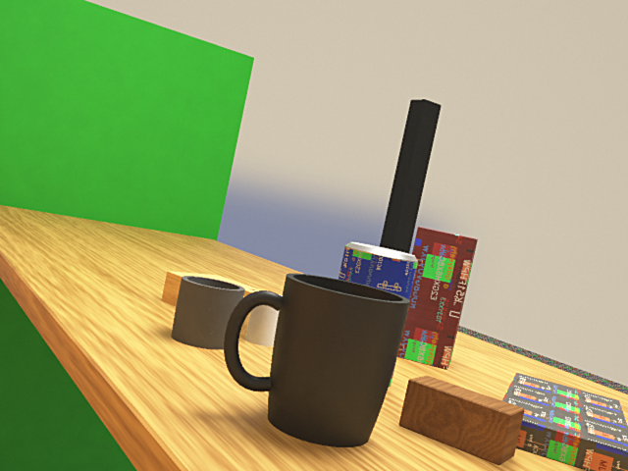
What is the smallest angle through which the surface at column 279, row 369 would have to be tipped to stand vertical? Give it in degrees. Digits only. 5
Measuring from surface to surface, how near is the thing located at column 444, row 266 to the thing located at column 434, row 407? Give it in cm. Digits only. 23
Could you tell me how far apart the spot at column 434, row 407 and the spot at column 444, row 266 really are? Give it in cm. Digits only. 28
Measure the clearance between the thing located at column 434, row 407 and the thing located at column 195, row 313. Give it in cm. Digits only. 19
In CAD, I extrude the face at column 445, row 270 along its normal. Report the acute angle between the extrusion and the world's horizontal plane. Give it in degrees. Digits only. 0
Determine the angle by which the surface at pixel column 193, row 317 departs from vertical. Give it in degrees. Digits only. 1
